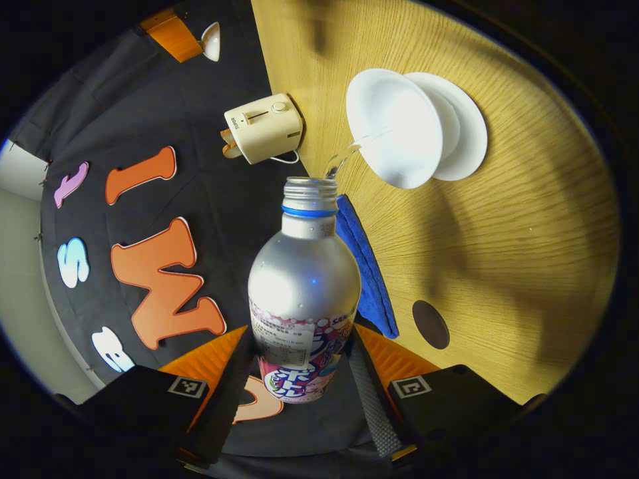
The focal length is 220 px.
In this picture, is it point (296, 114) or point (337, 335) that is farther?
point (296, 114)

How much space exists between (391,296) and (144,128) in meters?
0.80

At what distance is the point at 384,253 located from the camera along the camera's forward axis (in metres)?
0.28

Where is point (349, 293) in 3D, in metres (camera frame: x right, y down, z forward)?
(0.014, 0.027, 0.090)

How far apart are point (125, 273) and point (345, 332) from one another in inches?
20.51

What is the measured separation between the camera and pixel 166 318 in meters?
0.34

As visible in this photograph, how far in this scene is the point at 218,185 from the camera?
44.9cm

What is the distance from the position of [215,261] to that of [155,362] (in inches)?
13.69

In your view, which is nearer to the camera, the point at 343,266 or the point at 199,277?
the point at 343,266

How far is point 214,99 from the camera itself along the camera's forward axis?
44.9 centimetres

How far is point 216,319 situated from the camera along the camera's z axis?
1.206 feet

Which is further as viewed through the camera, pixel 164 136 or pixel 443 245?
pixel 164 136

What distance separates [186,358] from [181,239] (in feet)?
1.28

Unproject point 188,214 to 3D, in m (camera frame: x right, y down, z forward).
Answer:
(-0.290, -0.065, 0.408)

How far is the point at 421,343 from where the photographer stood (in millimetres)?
267

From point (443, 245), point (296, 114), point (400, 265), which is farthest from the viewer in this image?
point (296, 114)

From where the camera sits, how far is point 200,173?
0.45 meters

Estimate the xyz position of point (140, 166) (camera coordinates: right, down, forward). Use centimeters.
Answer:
(-50.1, -24.4, 41.1)

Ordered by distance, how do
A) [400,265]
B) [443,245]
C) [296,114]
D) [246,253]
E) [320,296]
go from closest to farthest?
[320,296], [443,245], [400,265], [296,114], [246,253]

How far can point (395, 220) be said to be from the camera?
0.22 m

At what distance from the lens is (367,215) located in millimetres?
285

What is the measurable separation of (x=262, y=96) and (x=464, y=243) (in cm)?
67.5
